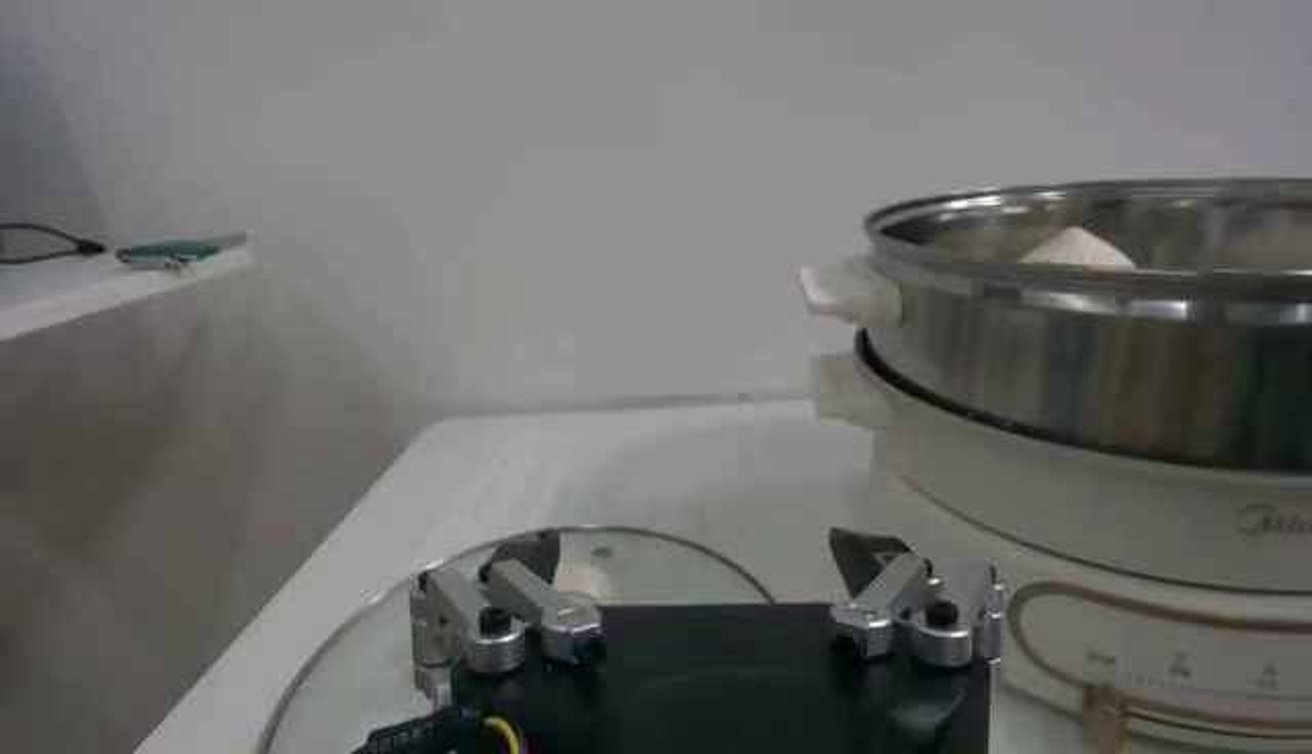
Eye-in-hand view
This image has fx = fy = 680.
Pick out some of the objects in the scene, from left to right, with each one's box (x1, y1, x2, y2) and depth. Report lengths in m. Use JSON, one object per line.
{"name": "stainless steel steamer pot", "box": [802, 178, 1312, 473], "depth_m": 0.232}
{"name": "white electric cooker", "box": [814, 338, 1312, 752], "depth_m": 0.264}

